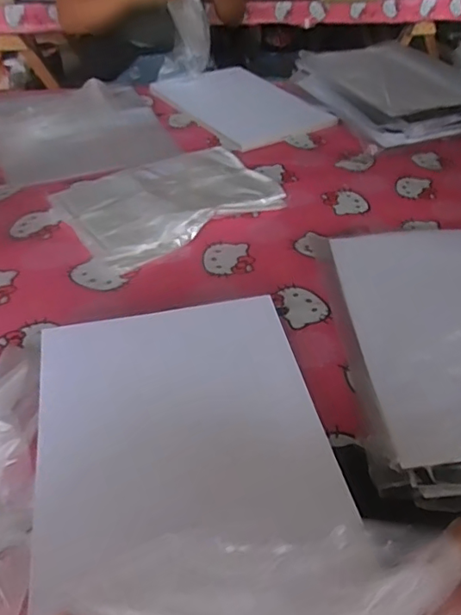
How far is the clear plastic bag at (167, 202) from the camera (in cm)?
88.0
